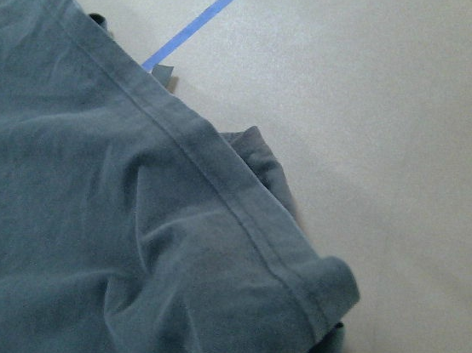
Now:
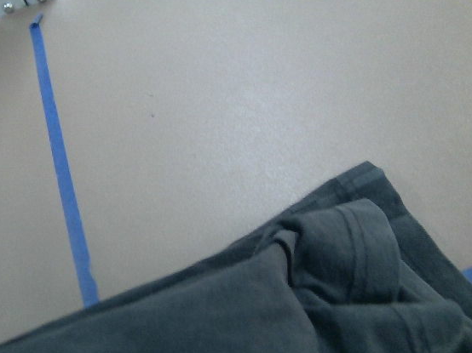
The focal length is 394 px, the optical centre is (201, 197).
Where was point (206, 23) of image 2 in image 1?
out of view
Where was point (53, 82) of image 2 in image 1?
out of view
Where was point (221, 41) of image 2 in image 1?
out of view
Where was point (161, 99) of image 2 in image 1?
out of view
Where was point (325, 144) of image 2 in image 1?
out of view
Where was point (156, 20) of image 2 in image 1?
out of view
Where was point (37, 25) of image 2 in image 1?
out of view
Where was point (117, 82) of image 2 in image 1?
out of view
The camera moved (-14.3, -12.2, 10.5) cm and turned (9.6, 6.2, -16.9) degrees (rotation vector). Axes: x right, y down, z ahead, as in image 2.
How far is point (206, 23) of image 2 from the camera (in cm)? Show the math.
Match in image 1: out of view, so can't triangulate
Estimated depth ~ 34.3 cm
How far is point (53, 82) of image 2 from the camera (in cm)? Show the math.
Match in image 1: out of view, so can't triangulate
Estimated depth ~ 33.1 cm
